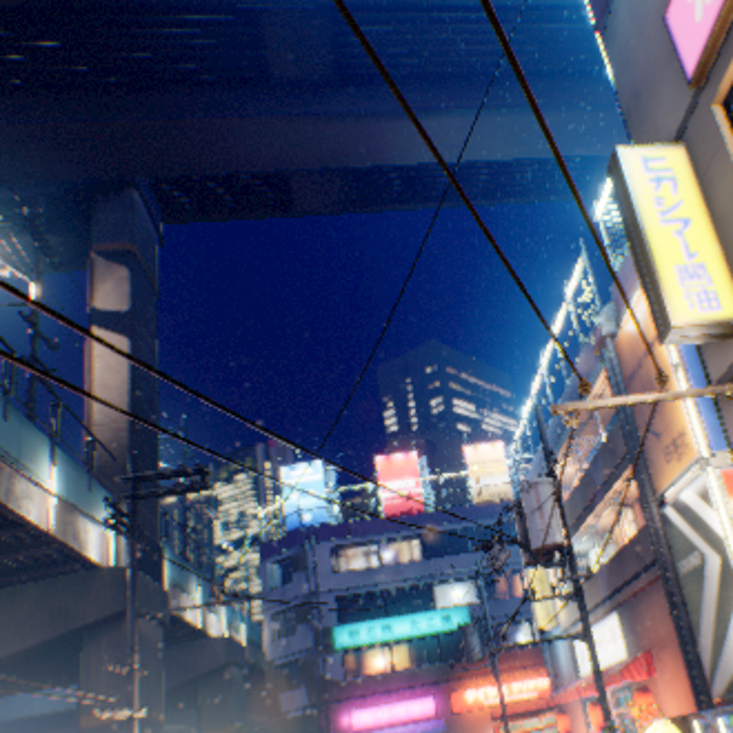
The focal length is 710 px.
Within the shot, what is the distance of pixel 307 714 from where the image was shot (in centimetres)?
3756

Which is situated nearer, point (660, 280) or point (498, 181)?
point (660, 280)

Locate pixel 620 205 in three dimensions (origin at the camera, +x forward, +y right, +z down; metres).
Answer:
(8.37, 3.07, -1.89)

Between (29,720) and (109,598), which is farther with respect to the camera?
(29,720)

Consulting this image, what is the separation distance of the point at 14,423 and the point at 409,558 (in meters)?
27.2

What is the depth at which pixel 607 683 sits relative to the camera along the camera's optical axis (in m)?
18.2

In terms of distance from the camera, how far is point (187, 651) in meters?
34.5

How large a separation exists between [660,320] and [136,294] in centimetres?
2450

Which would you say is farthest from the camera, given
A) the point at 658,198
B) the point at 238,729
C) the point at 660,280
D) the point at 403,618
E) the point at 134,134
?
the point at 403,618

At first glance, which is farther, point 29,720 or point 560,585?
point 29,720

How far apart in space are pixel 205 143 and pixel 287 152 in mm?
2906

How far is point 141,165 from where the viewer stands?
97.5ft

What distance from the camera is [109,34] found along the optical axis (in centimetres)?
2706

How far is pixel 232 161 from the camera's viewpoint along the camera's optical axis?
2973 centimetres

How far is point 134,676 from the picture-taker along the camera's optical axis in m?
15.2

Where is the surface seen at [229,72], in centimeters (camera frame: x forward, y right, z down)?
(2838, -446, -1022)

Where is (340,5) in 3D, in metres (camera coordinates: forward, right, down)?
(3.78, -0.07, -1.71)

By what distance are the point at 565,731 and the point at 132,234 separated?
25.4 meters

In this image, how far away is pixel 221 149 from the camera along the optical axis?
29.2 meters

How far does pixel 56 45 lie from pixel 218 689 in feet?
87.9

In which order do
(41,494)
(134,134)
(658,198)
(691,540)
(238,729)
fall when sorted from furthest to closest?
1. (238,729)
2. (134,134)
3. (41,494)
4. (691,540)
5. (658,198)

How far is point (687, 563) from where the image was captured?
562 inches

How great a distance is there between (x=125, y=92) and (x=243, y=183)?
18.8ft
